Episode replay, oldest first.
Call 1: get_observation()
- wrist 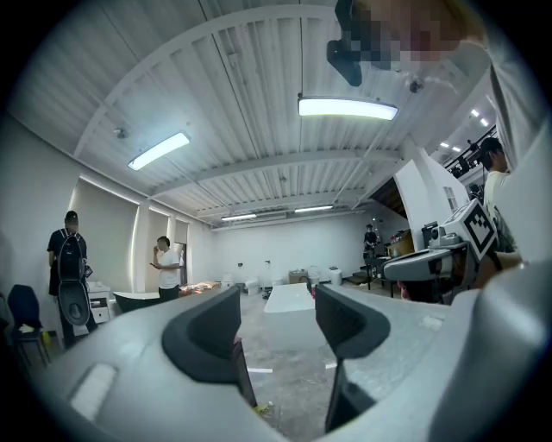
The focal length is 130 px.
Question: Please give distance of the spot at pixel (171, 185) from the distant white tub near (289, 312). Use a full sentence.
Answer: The distant white tub near (289, 312) lies at a distance from the spot at pixel (171, 185) of about 3.16 metres.

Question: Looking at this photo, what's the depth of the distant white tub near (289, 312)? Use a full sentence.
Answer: In camera coordinates, the distant white tub near (289, 312) has a depth of 1.37 metres.

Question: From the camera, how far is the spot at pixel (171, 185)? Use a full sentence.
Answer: Relative to the camera, the spot at pixel (171, 185) sits at a depth of 2.24 metres.

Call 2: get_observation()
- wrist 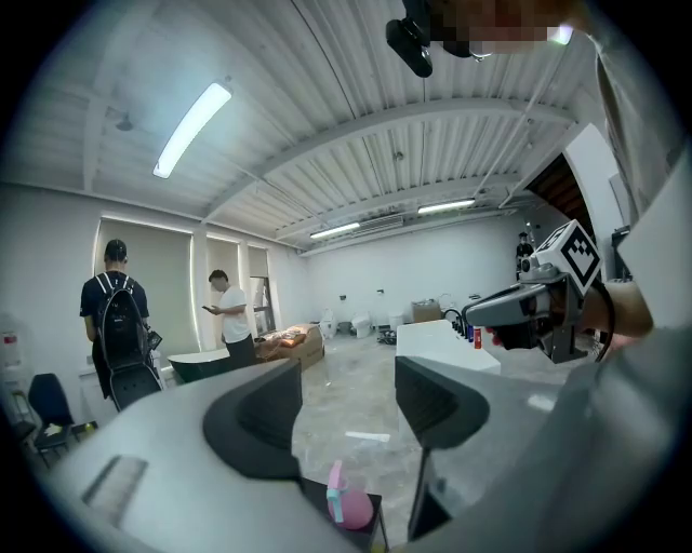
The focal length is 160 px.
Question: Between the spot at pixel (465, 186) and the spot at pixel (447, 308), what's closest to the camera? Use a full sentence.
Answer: Depth-wise, of the spot at pixel (465, 186) and the spot at pixel (447, 308), the nearer is the spot at pixel (465, 186).

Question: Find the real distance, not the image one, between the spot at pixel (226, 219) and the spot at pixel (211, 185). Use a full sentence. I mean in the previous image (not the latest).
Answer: The spot at pixel (211, 185) lies at a distance from the spot at pixel (226, 219) of about 1.52 metres.

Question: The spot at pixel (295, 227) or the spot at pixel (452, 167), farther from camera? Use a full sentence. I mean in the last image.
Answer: Checking the spot at pixel (295, 227) against the spot at pixel (452, 167), the farther from the camera turns out to be the spot at pixel (295, 227).

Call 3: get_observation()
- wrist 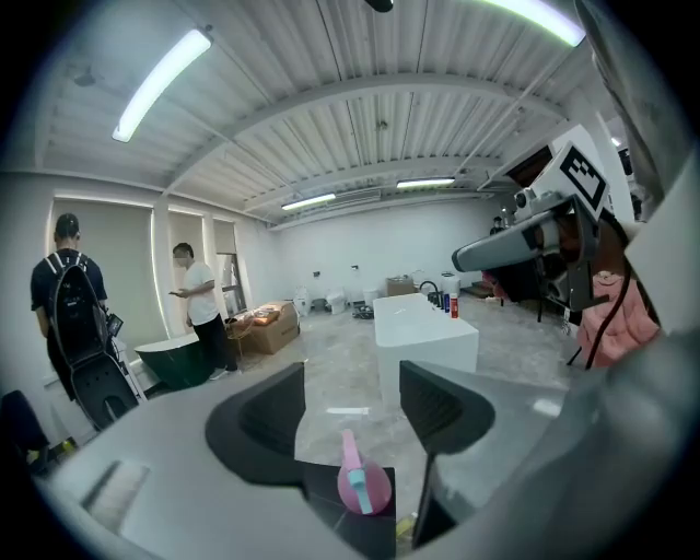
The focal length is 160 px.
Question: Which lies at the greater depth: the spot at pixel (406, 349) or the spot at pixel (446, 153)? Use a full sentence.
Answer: Between the spot at pixel (406, 349) and the spot at pixel (446, 153), the greater distance from the camera belongs to the spot at pixel (446, 153).

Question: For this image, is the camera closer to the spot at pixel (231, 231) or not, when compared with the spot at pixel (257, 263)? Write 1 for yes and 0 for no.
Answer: 1

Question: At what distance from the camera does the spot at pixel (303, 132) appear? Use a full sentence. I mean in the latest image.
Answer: The range from the camera to the spot at pixel (303, 132) is 1.60 metres.

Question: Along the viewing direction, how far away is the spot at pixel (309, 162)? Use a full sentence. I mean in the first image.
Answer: From where the picture was taken, the spot at pixel (309, 162) is about 2.03 metres away.

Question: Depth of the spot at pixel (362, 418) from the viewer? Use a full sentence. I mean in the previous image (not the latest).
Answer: The estimated depth of the spot at pixel (362, 418) from the camera is 1.24 metres.

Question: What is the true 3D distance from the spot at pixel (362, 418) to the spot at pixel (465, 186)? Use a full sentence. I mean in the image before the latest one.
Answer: In the real scene, the spot at pixel (362, 418) and the spot at pixel (465, 186) are separated by 3.70 metres, point to point.

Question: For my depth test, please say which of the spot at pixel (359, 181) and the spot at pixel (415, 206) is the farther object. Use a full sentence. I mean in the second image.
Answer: From the camera's viewpoint, the farther of the spot at pixel (359, 181) and the spot at pixel (415, 206) is the spot at pixel (415, 206).

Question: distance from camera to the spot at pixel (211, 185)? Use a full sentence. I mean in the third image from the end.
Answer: The z-distance from the camera to the spot at pixel (211, 185) is 2.70 metres.

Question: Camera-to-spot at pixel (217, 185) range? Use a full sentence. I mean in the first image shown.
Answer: Looking through the camera, the spot at pixel (217, 185) is about 2.74 metres away.

